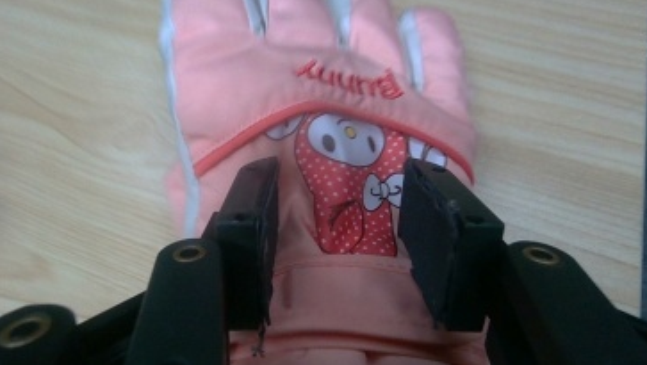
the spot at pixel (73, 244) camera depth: 0.136 m
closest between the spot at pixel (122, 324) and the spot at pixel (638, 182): the spot at pixel (122, 324)
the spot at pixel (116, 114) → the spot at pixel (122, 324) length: 0.123 m
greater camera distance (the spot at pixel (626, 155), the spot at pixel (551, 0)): the spot at pixel (551, 0)
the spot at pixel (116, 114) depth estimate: 0.159 m
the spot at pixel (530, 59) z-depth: 0.164 m
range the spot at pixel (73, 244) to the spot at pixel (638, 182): 0.202 m
